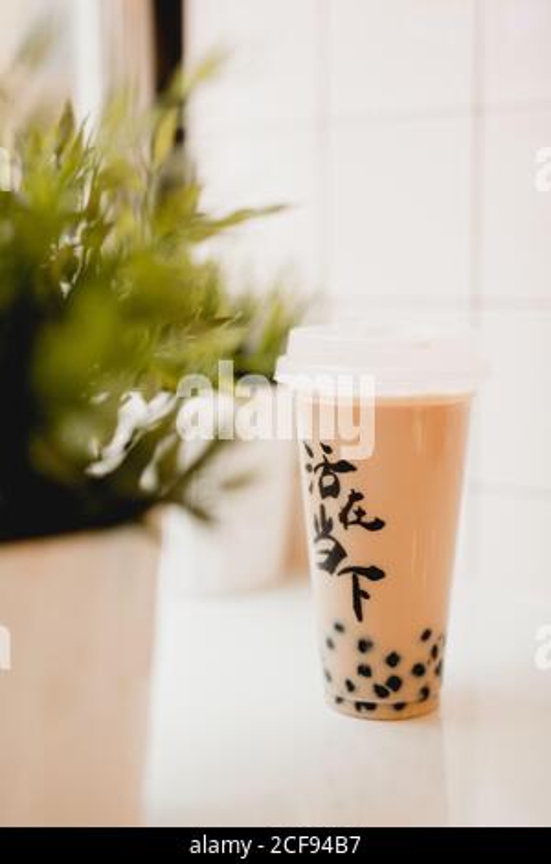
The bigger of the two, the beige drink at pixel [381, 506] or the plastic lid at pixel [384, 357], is the beige drink.
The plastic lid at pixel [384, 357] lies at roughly 0.78 m from the camera.
